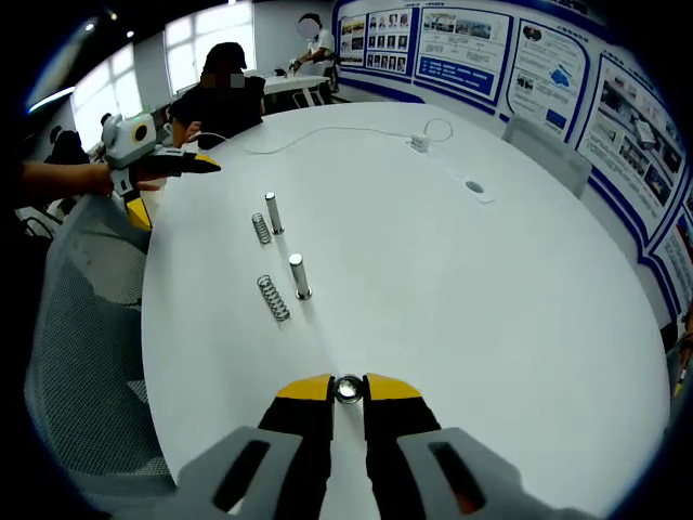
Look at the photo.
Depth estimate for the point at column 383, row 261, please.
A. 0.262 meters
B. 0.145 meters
A.
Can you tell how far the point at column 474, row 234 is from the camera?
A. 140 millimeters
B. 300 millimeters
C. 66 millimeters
B.
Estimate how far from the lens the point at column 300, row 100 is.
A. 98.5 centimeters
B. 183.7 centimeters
B.
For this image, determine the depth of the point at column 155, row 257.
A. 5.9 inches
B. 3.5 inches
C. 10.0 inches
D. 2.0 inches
C.
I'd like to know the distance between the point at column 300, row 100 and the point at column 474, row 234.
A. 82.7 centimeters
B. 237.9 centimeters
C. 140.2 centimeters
B.
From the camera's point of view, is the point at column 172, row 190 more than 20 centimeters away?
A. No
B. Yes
B.
